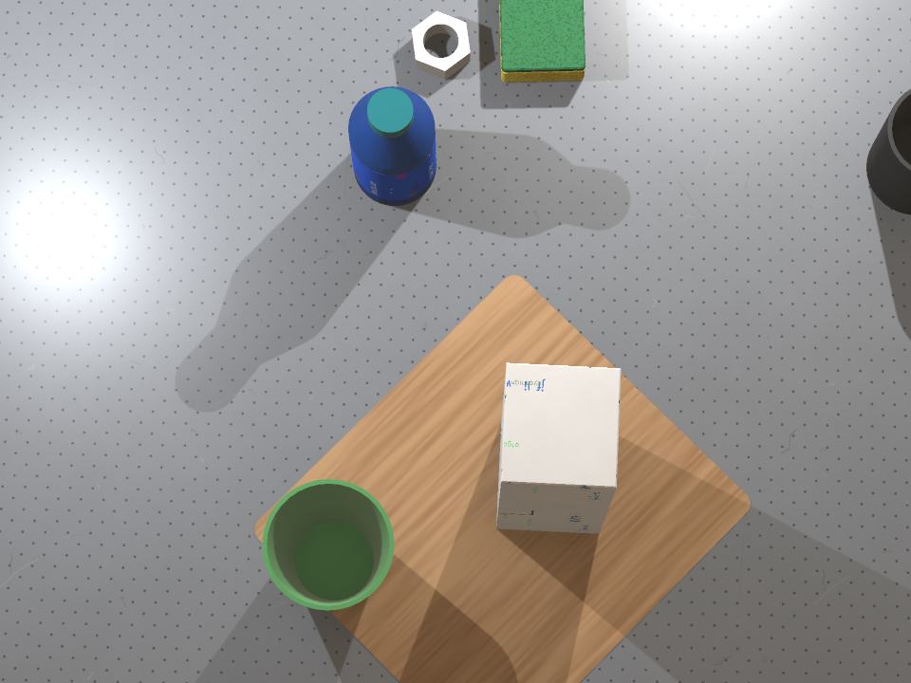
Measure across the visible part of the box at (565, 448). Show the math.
Actual span ≈ 7.1 cm
Opposite edges: (500, 445), (617, 451)
Apparent span = sqrt((617 - 500)^2 + (451 - 445)^2) = 117 px
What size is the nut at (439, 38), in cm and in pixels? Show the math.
Actual span ≈ 4.8 cm
Opposite edges: (436, 11), (445, 79)
Apparent span = sqrt((445 - 436)^2 + (79 - 11)^2) = 69 px
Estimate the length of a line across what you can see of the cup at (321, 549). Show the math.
Actual span ≈ 8.4 cm
Opposite edges: (281, 590), (374, 498)
Apparent span = sqrt((374 - 281)^2 + (590 - 498)^2) = 131 px
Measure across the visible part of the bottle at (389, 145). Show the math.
Actual span ≈ 5.7 cm
Opposite edges: (350, 147), (435, 144)
Apparent span = sqrt((435 - 350)^2 + (147 - 144)^2) = 85 px
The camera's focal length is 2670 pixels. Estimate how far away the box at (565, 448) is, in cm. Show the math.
Distance from the camera = focal length * actual span / apparent span = 2670 * 7.1 / 117 = 162.0 cm
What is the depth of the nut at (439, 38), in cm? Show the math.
Distance from the camera = focal length * actual span / apparent span = 2670 * 4.8 / 69 = 185.7 cm
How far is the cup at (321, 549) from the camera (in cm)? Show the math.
Distance from the camera = focal length * actual span / apparent span = 2670 * 8.4 / 131 = 171.2 cm
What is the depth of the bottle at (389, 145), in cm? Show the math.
Distance from the camera = focal length * actual span / apparent span = 2670 * 5.7 / 85 = 179.0 cm
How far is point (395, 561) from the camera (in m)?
1.805
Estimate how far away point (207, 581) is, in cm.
180.3
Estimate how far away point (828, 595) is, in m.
1.801
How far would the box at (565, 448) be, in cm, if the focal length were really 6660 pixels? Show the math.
Distance from the camera = focal length * actual span / apparent span = 6660 * 7.1 / 117 = 404.2 cm
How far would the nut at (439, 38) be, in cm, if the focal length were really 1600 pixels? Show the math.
Distance from the camera = focal length * actual span / apparent span = 1600 * 4.8 / 69 = 111.3 cm
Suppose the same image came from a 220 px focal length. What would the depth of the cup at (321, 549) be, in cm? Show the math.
Distance from the camera = focal length * actual span / apparent span = 220 * 8.4 / 131 = 14.1 cm
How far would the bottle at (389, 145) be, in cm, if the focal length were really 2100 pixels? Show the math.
Distance from the camera = focal length * actual span / apparent span = 2100 * 5.7 / 85 = 140.8 cm
